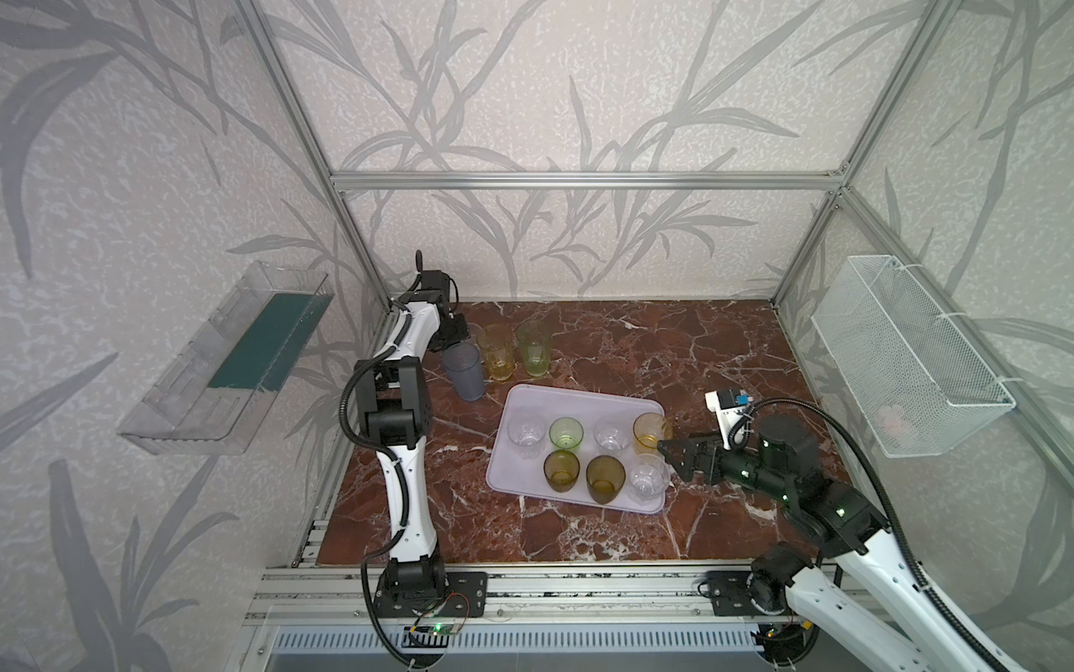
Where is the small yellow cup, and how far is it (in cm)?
(646, 434), 92.9 cm
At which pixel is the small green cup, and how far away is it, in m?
(565, 432), 0.930 m
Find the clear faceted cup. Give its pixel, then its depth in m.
(527, 433), 0.952 m
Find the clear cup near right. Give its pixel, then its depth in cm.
(612, 436), 95.5 cm
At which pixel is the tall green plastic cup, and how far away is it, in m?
(536, 349), 1.003 m
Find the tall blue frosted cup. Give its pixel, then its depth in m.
(466, 368), 0.915 m
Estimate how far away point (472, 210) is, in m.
1.05
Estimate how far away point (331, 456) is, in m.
0.98
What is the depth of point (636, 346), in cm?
113.7
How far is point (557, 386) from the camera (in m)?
1.05
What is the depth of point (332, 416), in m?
1.01
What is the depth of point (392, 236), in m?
1.10
